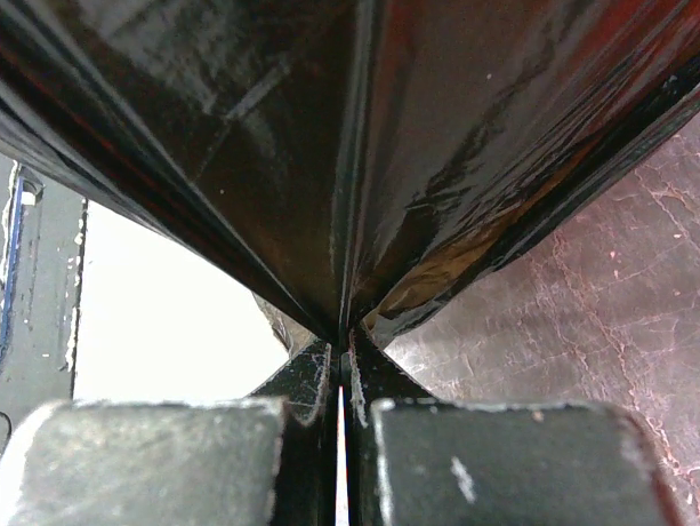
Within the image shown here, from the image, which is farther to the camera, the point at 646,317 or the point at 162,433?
the point at 646,317

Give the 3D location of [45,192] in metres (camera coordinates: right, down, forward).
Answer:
(-0.239, -0.055, 0.345)

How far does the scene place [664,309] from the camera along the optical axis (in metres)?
0.228

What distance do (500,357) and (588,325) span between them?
0.158 feet

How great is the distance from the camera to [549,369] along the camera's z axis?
23.4 cm

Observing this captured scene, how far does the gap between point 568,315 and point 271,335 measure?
0.170 m

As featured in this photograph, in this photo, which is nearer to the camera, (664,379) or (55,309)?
(664,379)

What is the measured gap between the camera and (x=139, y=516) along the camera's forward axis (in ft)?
0.094

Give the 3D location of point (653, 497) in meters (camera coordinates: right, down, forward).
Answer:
(0.020, 0.016, 0.030)

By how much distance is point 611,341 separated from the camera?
231mm

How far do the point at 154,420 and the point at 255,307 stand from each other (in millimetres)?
253

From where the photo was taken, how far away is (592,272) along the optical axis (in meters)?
0.241

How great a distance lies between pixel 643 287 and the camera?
0.766 feet

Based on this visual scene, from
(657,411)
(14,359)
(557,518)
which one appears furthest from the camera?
(14,359)

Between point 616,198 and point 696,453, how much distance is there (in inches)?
5.20

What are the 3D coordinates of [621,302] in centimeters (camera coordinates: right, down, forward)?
(14.3, 2.1, 23.4)

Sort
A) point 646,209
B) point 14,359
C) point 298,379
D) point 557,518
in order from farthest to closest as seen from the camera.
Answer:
point 14,359 > point 646,209 > point 298,379 > point 557,518

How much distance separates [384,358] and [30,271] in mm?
337

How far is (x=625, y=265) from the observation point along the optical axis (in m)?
0.238

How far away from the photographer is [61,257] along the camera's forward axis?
32.7cm

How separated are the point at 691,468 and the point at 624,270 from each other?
98 millimetres

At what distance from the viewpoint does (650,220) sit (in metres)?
0.241
